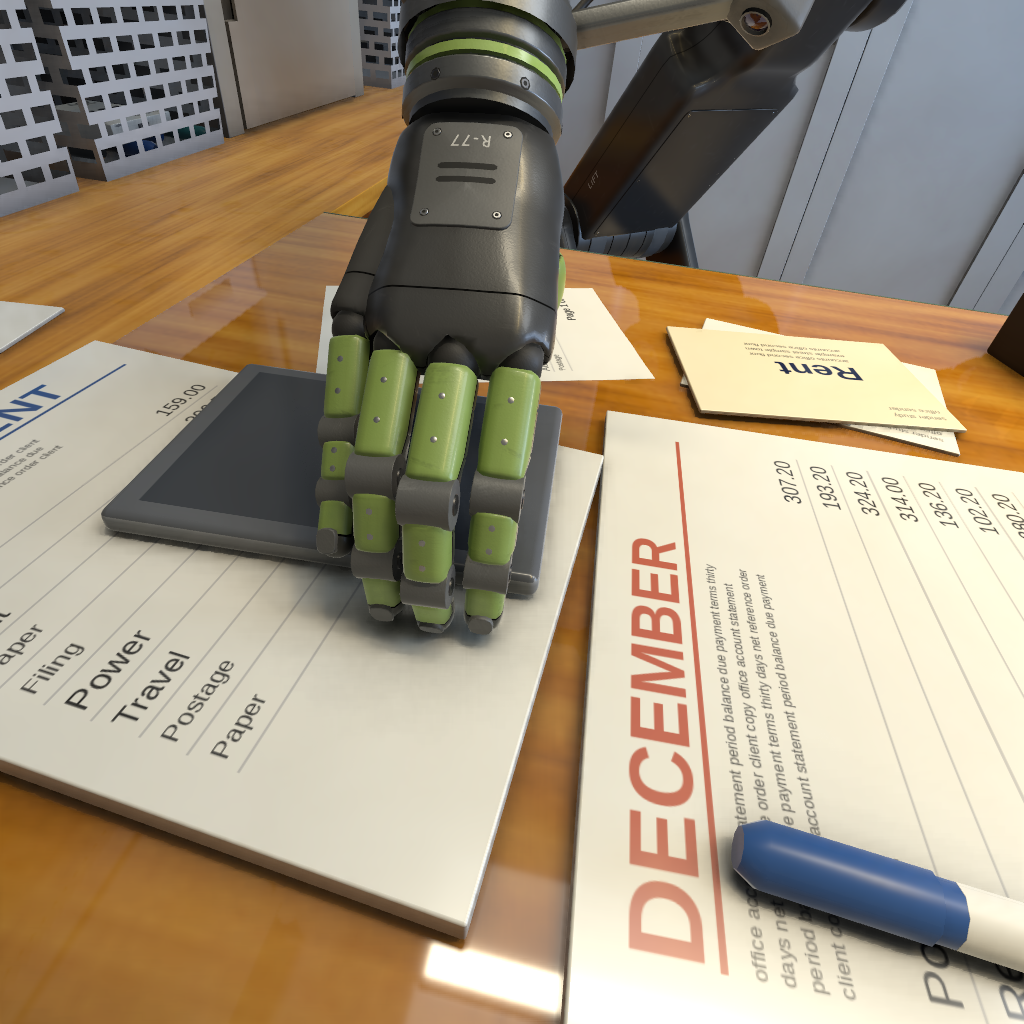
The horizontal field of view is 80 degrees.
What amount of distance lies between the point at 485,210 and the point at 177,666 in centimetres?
17.8

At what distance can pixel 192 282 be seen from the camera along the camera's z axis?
18.02 inches

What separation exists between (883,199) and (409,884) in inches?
68.19

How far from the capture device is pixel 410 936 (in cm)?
15.7

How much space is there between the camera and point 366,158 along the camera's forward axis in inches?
30.94

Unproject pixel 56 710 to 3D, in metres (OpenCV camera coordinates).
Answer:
(-0.136, 0.059, 0.182)

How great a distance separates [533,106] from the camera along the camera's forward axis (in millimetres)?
212

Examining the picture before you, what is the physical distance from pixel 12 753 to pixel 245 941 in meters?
0.086

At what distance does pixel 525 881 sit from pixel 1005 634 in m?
0.212

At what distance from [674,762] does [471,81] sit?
0.230 m

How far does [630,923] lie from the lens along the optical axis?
0.157 m

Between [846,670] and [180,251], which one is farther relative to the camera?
[180,251]

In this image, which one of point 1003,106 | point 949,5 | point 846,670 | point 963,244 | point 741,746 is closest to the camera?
point 741,746

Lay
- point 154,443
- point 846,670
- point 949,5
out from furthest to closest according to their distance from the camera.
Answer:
1. point 949,5
2. point 154,443
3. point 846,670

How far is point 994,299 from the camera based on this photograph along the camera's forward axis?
147.9 cm

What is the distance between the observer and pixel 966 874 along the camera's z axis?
0.566 feet

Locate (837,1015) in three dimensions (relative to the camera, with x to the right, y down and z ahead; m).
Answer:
(0.078, 0.120, 0.146)

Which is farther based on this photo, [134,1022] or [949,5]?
[949,5]

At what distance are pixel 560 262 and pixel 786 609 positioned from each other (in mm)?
161

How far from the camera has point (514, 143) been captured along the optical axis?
205 millimetres

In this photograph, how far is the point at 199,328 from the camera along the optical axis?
15.57 inches

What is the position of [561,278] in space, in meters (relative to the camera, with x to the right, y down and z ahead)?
(0.019, -0.089, 0.232)

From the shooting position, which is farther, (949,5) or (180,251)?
(949,5)
